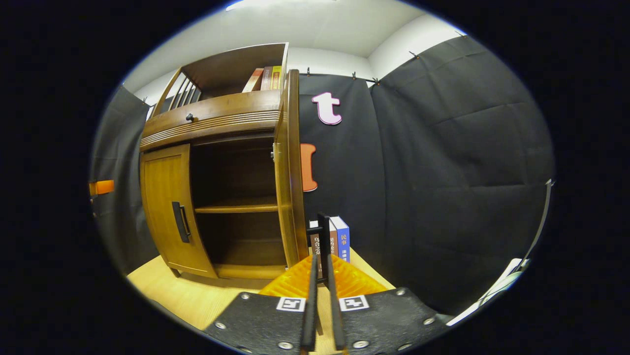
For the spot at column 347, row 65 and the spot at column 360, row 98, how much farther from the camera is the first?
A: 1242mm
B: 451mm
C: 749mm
B
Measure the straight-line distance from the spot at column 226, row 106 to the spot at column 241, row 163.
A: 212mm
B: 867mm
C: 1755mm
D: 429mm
D
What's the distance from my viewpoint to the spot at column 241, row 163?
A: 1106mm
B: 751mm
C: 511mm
B
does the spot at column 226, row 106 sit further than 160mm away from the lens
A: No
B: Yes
B
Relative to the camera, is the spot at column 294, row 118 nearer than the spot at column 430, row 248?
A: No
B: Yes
B
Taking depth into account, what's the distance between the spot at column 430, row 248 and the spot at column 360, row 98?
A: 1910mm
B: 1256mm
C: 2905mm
B
